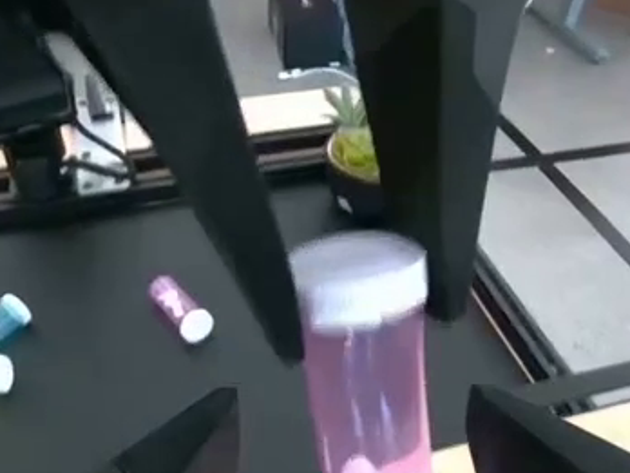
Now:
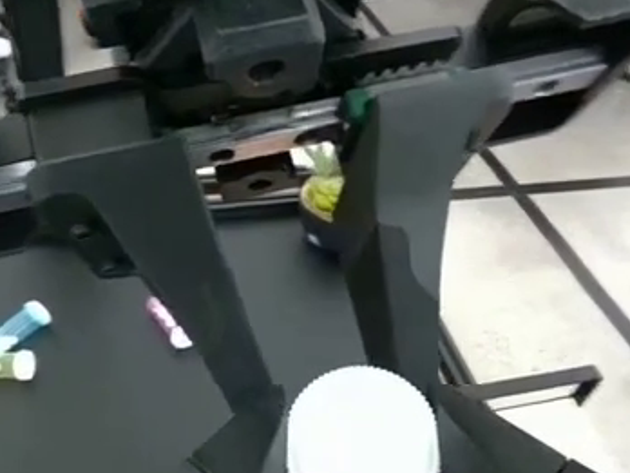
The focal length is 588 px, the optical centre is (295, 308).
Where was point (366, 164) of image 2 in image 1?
moved
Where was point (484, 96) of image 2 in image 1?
out of view
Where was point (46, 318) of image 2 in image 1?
[26, 314]
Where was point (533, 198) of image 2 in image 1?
[559, 167]
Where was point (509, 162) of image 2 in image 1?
[530, 131]
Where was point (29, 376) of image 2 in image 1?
[6, 387]
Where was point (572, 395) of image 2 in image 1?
out of view
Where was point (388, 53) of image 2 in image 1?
moved
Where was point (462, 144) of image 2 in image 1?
moved
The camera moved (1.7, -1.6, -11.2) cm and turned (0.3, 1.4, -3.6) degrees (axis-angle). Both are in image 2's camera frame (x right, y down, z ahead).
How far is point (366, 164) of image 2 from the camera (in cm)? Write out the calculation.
Match in image 1: it moved, so can't triangulate
Estimated depth ≈ 12.1 cm
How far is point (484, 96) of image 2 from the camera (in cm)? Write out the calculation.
Match in image 1: out of view, so can't triangulate
Estimated depth ≈ 11.9 cm
